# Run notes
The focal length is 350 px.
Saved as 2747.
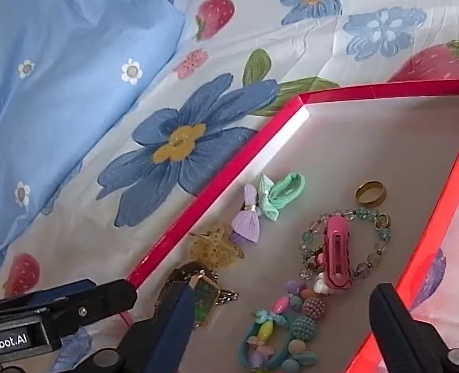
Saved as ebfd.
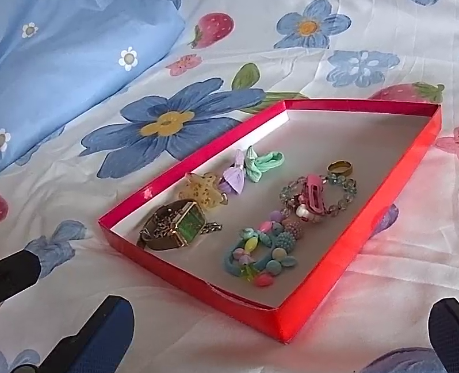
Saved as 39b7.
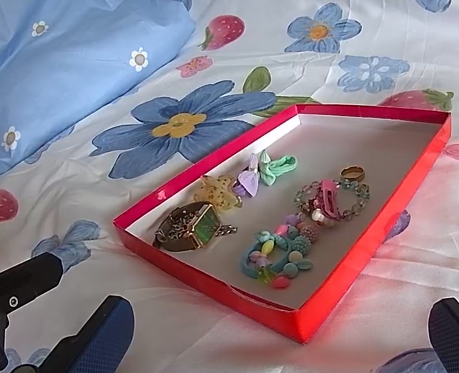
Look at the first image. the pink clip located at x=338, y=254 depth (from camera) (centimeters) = 20.0
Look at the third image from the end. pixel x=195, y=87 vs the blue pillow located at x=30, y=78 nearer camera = pixel x=195, y=87
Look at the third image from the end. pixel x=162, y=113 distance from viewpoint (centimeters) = 57.4
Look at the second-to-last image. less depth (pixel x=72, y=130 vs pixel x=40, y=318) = pixel x=40, y=318
